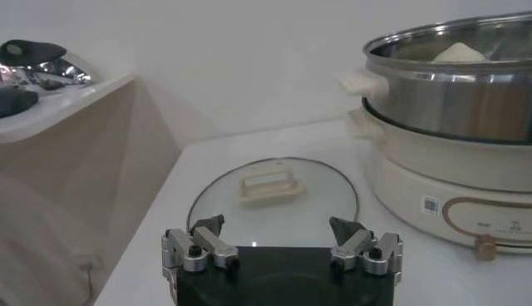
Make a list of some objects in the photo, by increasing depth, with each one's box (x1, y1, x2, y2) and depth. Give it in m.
- cream electric cooker: [342, 12, 532, 259]; 0.260 m
- glass lid: [187, 157, 358, 247]; 0.454 m
- shiny metal kettle: [0, 40, 96, 96]; 0.558 m

